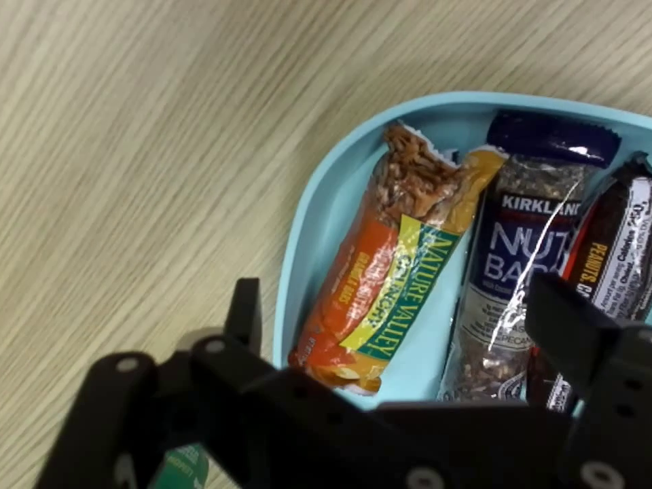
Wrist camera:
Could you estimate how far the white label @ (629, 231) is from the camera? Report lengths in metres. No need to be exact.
around 0.19 m
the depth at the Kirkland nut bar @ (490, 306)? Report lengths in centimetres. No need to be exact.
around 22 cm
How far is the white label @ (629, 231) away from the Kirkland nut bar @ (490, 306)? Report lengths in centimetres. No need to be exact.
around 6 cm
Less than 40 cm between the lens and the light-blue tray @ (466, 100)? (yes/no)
yes
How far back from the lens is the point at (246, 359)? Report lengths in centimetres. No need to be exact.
around 11 cm
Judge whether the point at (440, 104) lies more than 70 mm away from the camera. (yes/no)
yes
